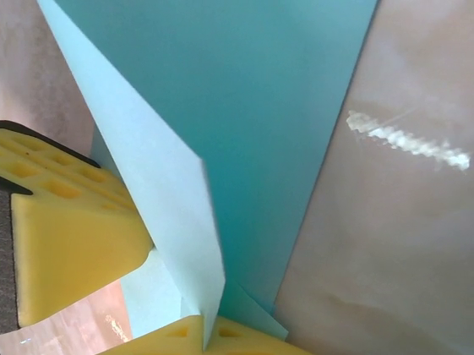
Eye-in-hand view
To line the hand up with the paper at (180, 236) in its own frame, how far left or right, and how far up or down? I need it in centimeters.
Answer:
Left: 0.7 cm, up: 2.5 cm.
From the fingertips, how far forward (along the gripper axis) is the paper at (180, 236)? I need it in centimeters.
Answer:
1.0 cm.
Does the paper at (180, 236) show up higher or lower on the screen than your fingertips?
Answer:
Higher.
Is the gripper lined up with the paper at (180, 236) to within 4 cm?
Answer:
Yes.
